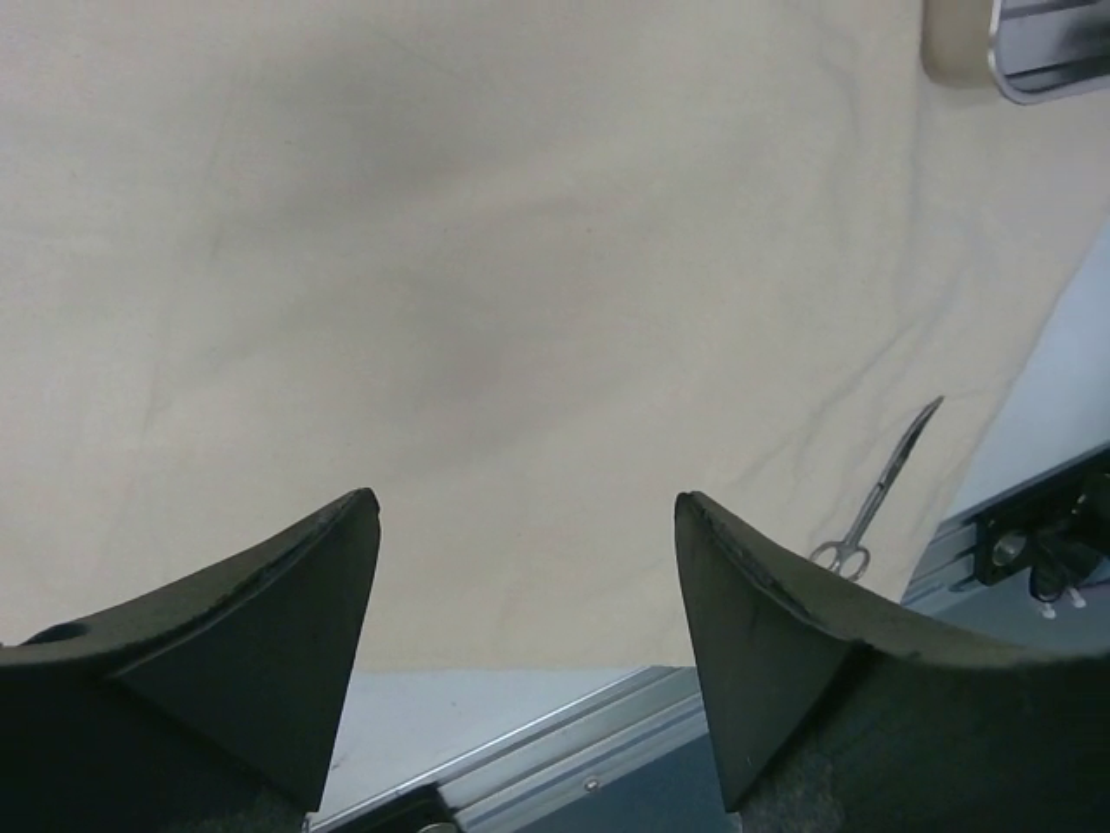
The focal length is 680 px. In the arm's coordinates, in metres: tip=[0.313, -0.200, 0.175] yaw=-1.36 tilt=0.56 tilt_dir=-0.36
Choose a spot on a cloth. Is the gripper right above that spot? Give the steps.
Cloth: pixel (526, 268)
Spot straight below the gripper: (424, 320)
Offset right in the picture: about 0.045 m
Offset up in the picture: about 0.019 m
Picture right, in the arm's axes = (cos(yaw), sin(yaw)) = (cos(-1.36), sin(-1.36)) = (0.209, -0.978)
Picture up, in the arm's axes = (-sin(yaw), cos(yaw)) = (0.978, 0.209)
Move = offset right * picture right + offset up * picture up = 0.045 * (0.209, -0.978) + 0.019 * (0.978, 0.209) = (0.028, -0.040) m
Goal = tip + move = (0.313, -0.200) + (0.028, -0.040) = (0.341, -0.240) m
Length of the move = sqrt(0.028^2 + (-0.040)^2) = 0.049 m
Lined up (within 0.02 m)? 0.049 >= 0.02, so no
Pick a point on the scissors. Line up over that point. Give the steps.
Scissors: pixel (845, 550)
Spot straight below the gripper: (424, 320)
Offset right in the picture: about 0.256 m
Offset up in the picture: about -0.175 m
Picture right, in the arm's axes = (cos(yaw), sin(yaw)) = (cos(-1.36), sin(-1.36)) = (0.209, -0.978)
Picture up, in the arm's axes = (-sin(yaw), cos(yaw)) = (0.978, 0.209)
Move = offset right * picture right + offset up * picture up = 0.256 * (0.209, -0.978) + (-0.175) * (0.978, 0.209) = (-0.118, -0.287) m
Goal = tip + move = (0.313, -0.200) + (-0.118, -0.287) = (0.195, -0.487) m
Length of the move = sqrt((-0.118)^2 + (-0.287)^2) = 0.310 m
Lined up before moving (within 0.02 m)? 0.310 >= 0.02, so no
